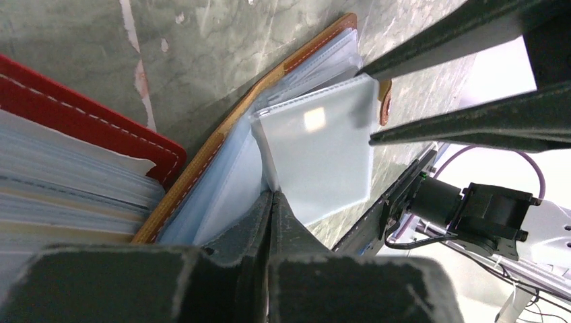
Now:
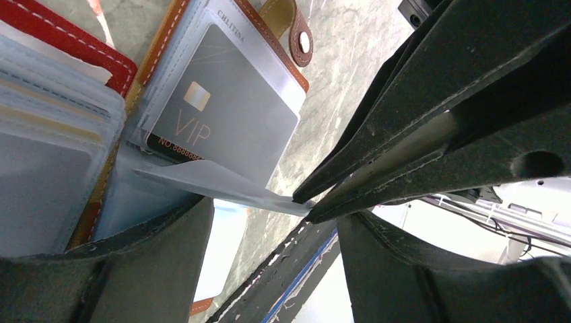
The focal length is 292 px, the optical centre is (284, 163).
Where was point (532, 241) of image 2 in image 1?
[541, 293]
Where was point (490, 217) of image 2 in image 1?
[498, 263]
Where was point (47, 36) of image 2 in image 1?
[91, 134]
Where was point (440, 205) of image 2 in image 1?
[446, 243]
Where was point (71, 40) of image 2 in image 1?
[114, 133]
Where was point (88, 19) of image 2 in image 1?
[133, 102]
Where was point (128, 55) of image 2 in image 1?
[167, 133]
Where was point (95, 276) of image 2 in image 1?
on the gripper
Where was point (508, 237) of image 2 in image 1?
[514, 286]
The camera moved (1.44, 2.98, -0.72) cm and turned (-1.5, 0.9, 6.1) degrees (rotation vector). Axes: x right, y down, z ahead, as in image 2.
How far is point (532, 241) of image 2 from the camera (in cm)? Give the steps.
In image 1: (541, 293)
Lens distortion: small
Without the rotation = (541, 293) rotated by (1.5, -0.9, -6.1) degrees = (542, 255)
Disparity in y = 255 - 241 = 14 px
Pixels from centre = 255 - 163 = 92 px
Depth = (focal length · move down - pixels from centre · move ahead) / disparity = (292 · 2.98 - 92 · (-0.72)) / 14 = (870.16 - (-66.24)) / 14 = 936.4 / 14 = 66.9 cm
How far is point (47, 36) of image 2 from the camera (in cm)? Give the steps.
In image 1: (91, 134)
Lens distortion: small
Without the rotation = (91, 134) rotated by (1.5, -0.9, -6.1) degrees = (82, 147)
Disparity in y = 147 - 36 = 111 px
Pixels from centre = 147 - 163 = -16 px
Depth = (focal length · move down - pixels from centre · move ahead) / disparity = (292 · 2.98 - (-16) · (-0.72)) / 111 = (870.16 - 11.52) / 111 = 858.64 / 111 = 7.7 cm
